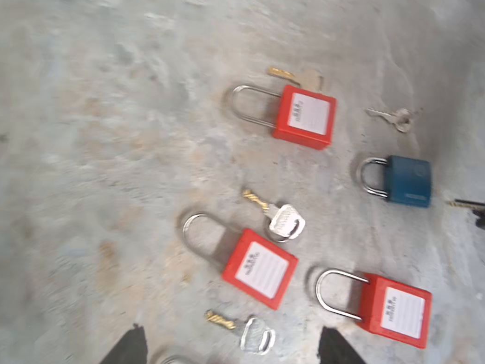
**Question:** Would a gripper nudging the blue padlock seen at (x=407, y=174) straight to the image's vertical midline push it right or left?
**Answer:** left

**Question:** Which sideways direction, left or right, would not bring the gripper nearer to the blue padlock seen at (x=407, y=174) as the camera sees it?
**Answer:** left

